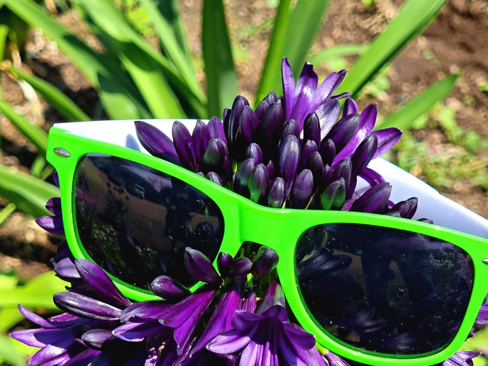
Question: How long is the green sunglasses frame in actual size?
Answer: Maybe 136 millimetres.

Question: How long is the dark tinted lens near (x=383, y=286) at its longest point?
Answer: It's 52 millimetres long.

